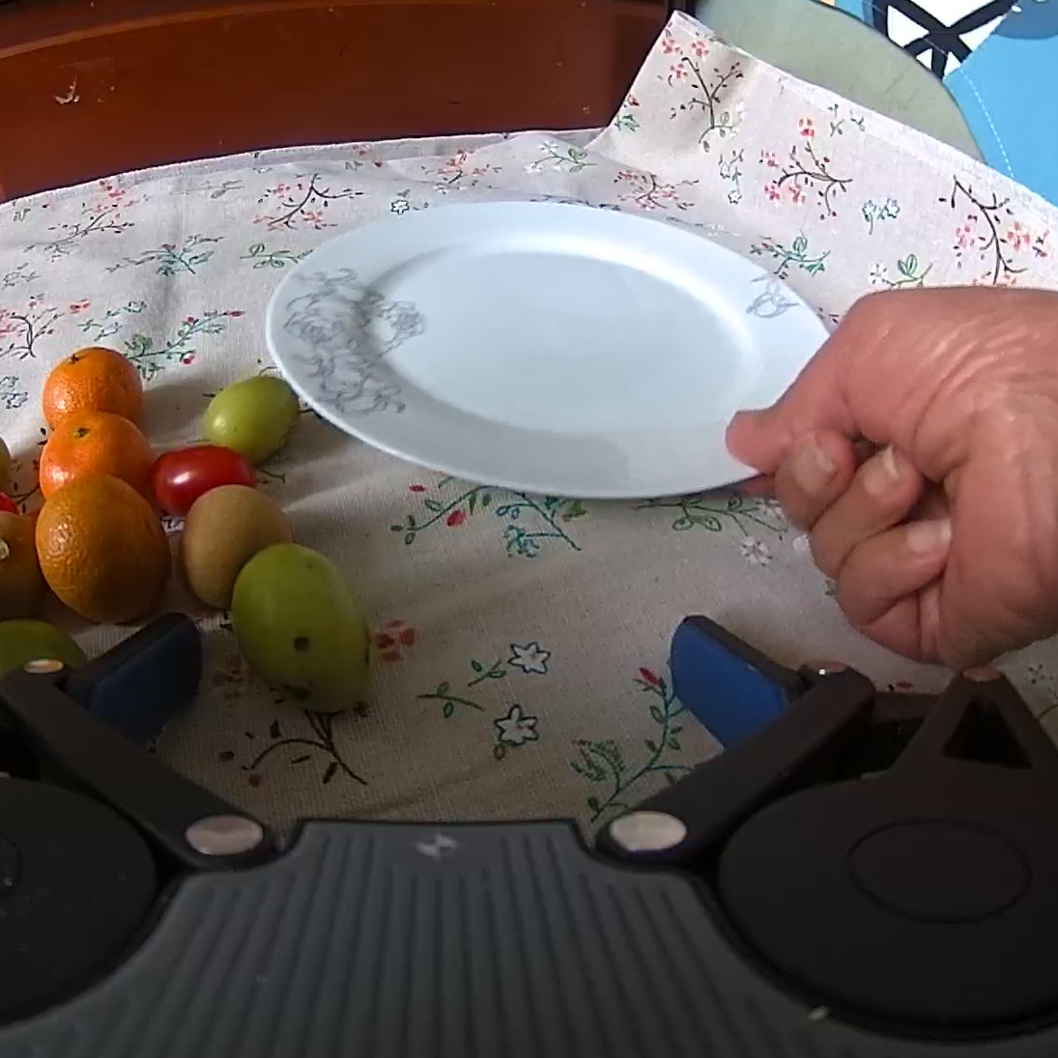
What's the span of the green fruit at (300, 625) along its longest direction?
Answer: 36 millimetres.
Determine the physical width of the green fruit at (300, 625).
Answer: 26 millimetres.
In terms of distance to the camera, which is greater: the green fruit at (300, 625) or the blue cushion at (975, 17)?
Answer: The blue cushion.
How far from the camera would you say the brown wooden cabinet at (300, 47) is?
Answer: 358 millimetres.
what depth is the plate at (541, 346) at
Answer: 248 millimetres.
